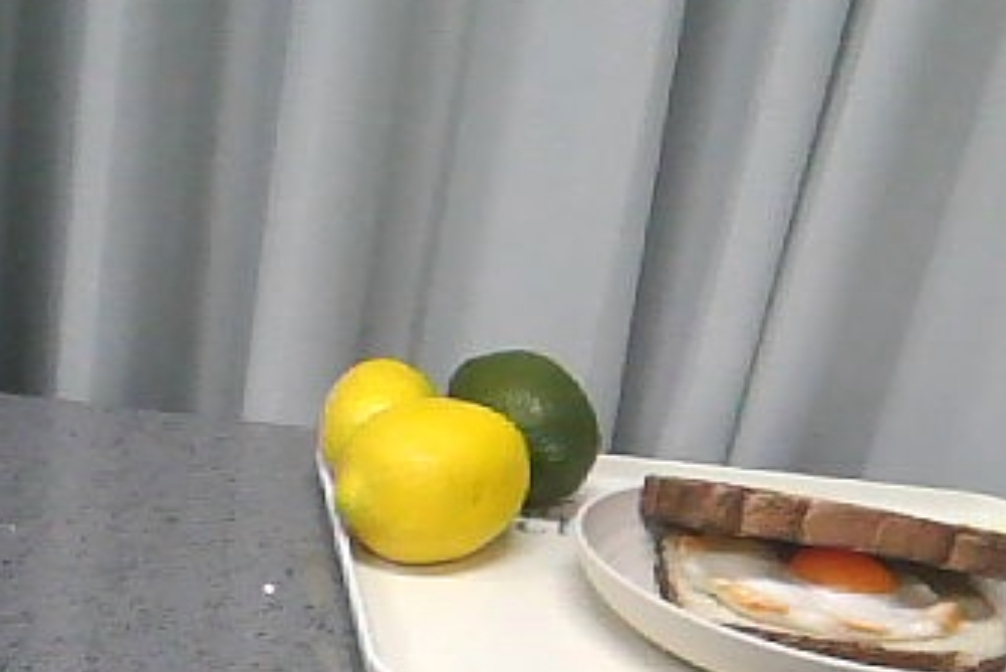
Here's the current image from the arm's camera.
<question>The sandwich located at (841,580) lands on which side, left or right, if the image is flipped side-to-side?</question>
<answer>left</answer>
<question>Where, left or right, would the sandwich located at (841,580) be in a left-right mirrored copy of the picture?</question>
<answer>left</answer>
